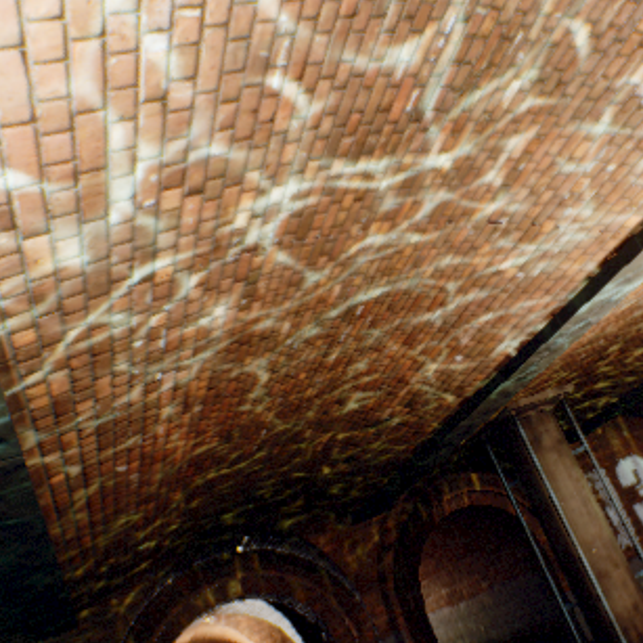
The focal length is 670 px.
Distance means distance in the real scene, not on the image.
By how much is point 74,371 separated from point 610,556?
27.9 feet

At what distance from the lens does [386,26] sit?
118 inches

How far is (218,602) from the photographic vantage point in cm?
1210

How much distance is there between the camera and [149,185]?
3206 millimetres

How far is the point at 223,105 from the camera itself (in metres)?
3.01

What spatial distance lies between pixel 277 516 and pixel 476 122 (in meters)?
8.61

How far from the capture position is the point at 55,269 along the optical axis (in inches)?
132

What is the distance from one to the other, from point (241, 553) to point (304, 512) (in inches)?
81.1

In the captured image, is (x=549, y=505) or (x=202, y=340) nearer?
(x=202, y=340)

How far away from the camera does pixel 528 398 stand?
10.4 metres

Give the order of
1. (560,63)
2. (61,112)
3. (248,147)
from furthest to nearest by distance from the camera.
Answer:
(560,63) > (248,147) > (61,112)

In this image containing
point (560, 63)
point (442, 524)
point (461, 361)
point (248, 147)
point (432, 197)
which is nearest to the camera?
point (248, 147)

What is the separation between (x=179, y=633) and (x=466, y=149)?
10504 mm

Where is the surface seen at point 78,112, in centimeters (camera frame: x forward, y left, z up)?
(268, 82, 73)

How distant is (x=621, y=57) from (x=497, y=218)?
143 cm

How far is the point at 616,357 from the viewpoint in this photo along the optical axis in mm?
10098

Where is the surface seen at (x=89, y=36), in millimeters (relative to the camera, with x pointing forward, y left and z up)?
(2439, 712, 909)

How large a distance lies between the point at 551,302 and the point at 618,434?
464 inches

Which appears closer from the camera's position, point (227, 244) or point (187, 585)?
point (227, 244)

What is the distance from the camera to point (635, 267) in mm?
5360

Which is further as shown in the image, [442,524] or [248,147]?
[442,524]

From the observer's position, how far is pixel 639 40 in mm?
3476

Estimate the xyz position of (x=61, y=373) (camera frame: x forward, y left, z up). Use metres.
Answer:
(4.20, 1.42, -0.32)
